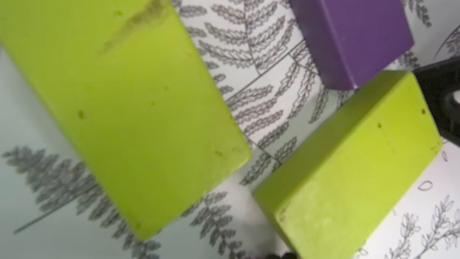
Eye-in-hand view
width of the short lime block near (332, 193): 1.2 inches
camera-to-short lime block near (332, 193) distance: 3.4 inches
